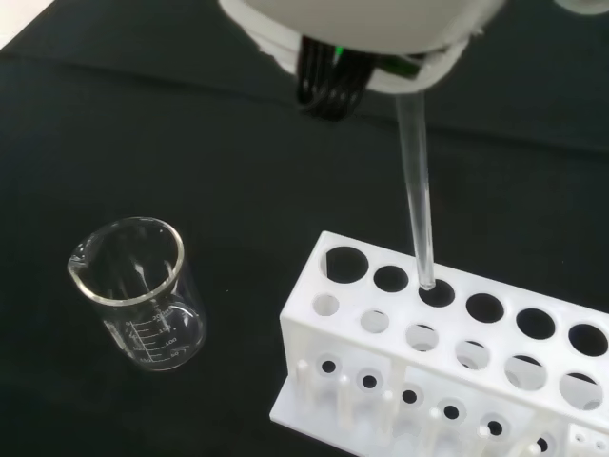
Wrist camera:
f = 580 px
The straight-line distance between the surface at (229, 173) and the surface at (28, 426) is 26.6 cm.
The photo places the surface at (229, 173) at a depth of 54.8 cm.
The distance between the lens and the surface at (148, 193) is 53.5 cm.
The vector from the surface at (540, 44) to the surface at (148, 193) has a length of 45.9 cm.
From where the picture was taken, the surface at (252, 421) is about 39.5 cm away.
